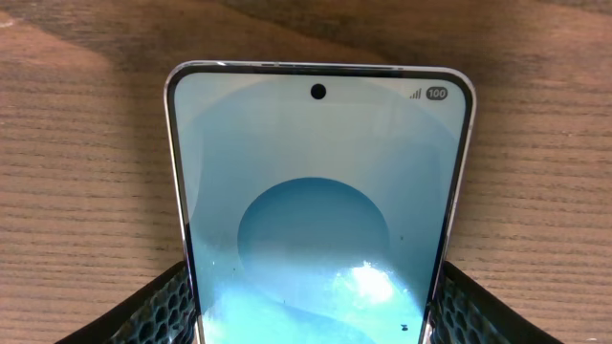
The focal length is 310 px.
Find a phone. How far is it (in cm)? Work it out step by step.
Position in the image: (319, 147)
Endpoints: (178, 202), (455, 202)
Span in pixels = 455 - 178 = 277 px
True span: about 6.9 cm
Depth = focal length * true span / span in pixels = 310 * 6.9 / 277 = 7.7 cm
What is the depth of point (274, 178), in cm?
7.4
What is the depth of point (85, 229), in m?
0.091
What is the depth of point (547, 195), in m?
0.085
